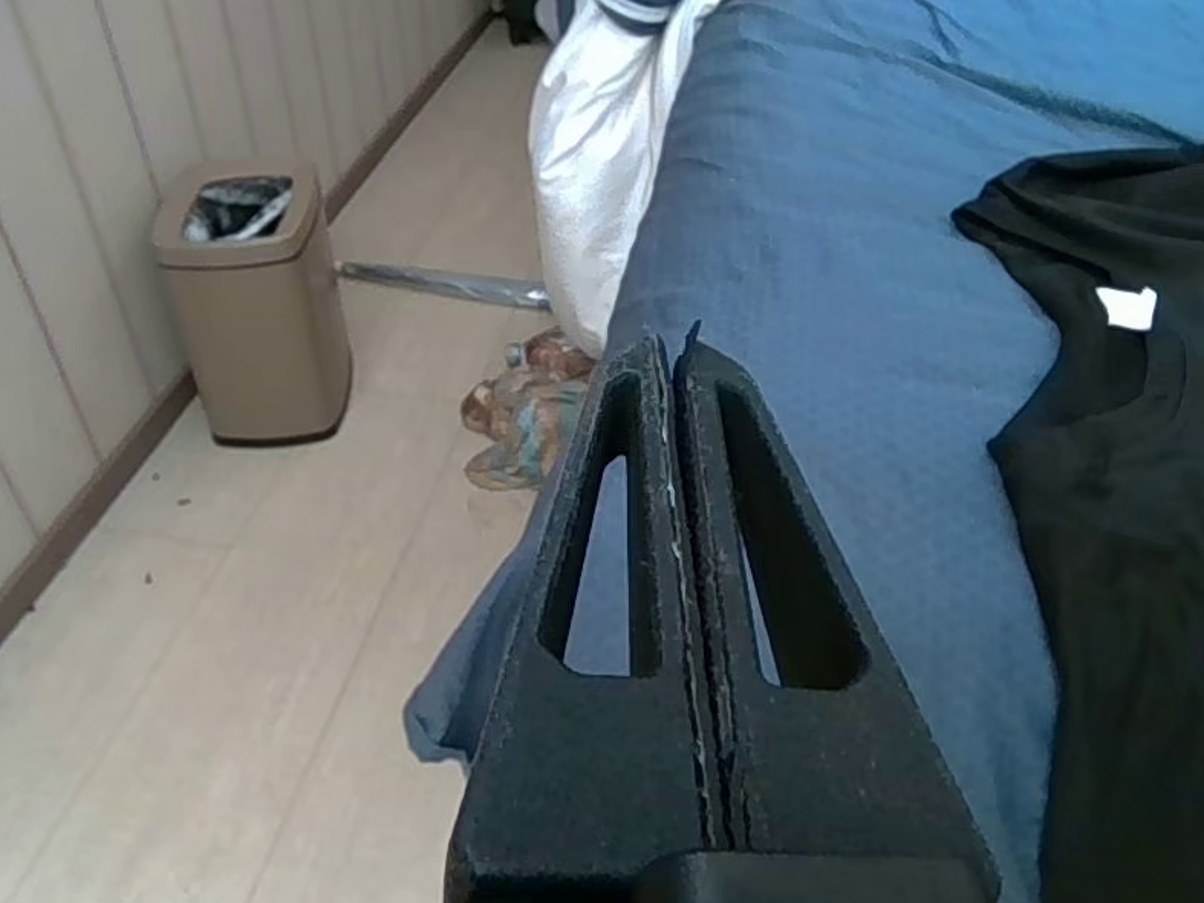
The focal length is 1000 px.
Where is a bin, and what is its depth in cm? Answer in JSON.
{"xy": [256, 305], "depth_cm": 127.6}
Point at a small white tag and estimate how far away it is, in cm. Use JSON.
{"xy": [1126, 305], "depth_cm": 47.7}
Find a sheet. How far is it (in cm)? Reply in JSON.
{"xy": [895, 75], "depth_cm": 74.2}
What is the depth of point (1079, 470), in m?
0.385
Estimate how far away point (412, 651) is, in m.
1.167
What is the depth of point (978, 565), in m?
0.359
